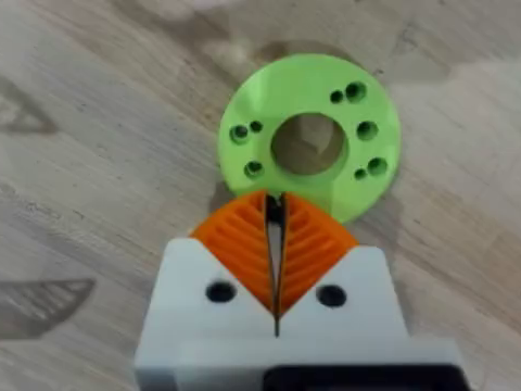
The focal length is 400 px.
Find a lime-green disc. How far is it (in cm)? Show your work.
Position in the image: (308, 83)
Opposite edges: (226, 110), (398, 155)
Apparent span = sqrt((398 - 226)**2 + (155 - 110)**2) = 178 px
Real span ~ 8.7 cm
Distance = focal length * real span / apparent span = 400 * 8.7 / 178 = 19.6 cm
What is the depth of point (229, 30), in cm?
19.4
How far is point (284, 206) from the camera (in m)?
0.18
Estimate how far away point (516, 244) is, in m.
0.23
